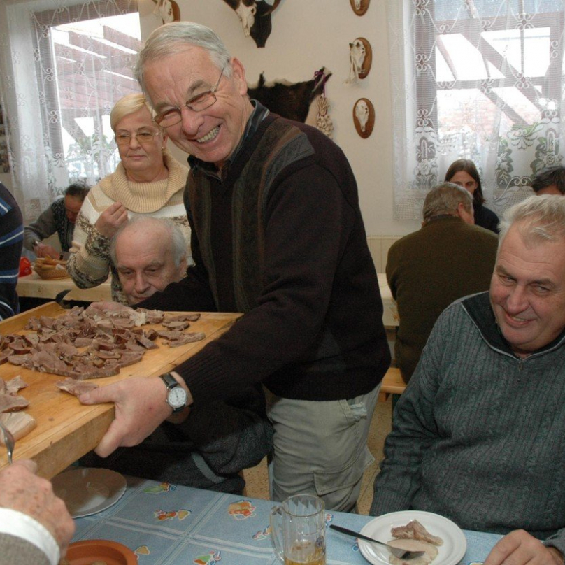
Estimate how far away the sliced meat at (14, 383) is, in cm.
119.4
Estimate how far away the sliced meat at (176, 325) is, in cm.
153.5
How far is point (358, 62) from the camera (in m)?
4.63
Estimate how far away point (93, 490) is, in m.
1.52
